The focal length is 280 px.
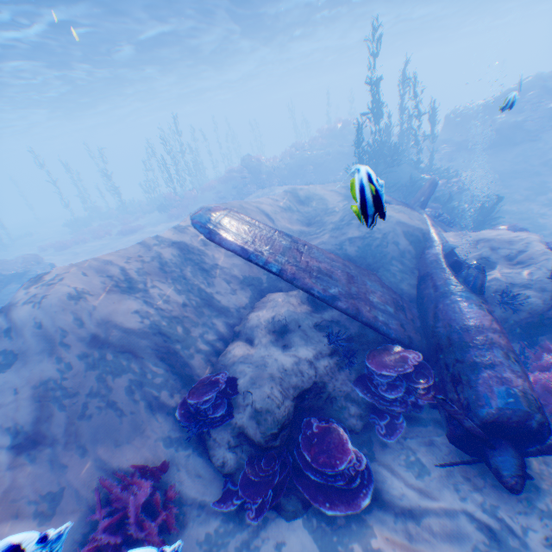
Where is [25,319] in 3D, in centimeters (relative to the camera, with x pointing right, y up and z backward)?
(-511, -89, -563)

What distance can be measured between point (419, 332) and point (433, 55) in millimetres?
90169

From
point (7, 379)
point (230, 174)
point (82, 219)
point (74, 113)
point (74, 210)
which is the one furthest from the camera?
point (74, 210)

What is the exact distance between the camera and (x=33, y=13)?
45.1ft

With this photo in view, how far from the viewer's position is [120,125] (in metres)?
58.5

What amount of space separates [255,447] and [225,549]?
1429 millimetres

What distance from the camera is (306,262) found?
677 cm

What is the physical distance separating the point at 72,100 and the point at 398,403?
138 ft

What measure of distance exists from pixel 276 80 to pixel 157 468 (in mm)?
59317

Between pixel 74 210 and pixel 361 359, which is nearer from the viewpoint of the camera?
pixel 361 359

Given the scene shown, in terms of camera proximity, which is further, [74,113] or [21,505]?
[74,113]

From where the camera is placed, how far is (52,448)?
15.6ft

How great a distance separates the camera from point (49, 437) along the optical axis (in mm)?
4840

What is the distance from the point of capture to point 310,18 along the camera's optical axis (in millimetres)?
23469

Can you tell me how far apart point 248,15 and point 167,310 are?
2379 centimetres

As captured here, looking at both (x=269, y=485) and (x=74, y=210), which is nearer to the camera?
(x=269, y=485)

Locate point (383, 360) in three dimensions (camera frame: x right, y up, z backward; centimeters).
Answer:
(220, -172, -566)

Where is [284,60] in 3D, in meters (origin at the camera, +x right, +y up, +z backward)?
(1.08, 28.26, -36.25)

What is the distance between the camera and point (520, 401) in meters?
4.38

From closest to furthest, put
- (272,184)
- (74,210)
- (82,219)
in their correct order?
(272,184), (82,219), (74,210)

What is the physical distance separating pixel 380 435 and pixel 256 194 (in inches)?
717

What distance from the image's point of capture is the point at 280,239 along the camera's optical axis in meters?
7.09

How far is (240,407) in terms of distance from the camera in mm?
5281
